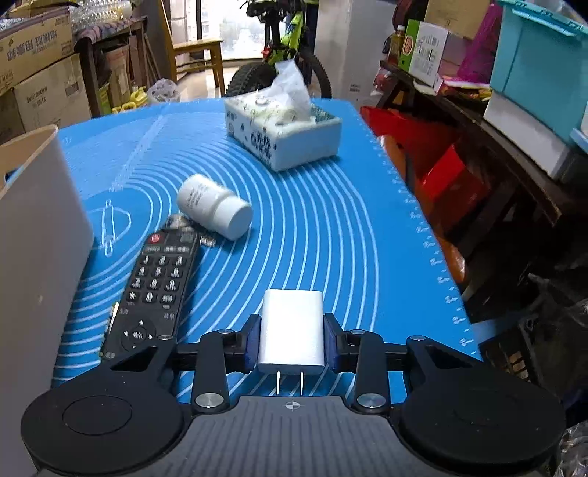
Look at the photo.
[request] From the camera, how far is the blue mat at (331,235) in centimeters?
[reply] 23.5
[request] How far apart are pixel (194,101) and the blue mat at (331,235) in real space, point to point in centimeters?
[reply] 40.8
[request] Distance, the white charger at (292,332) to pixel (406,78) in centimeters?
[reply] 100.5
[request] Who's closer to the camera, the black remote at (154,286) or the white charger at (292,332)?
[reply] white charger
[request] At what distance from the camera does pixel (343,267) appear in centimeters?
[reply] 21.4
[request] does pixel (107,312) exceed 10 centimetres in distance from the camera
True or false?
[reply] True.
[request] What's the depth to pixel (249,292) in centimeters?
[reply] 19.5
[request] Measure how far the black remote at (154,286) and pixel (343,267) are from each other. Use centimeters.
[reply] 14.2
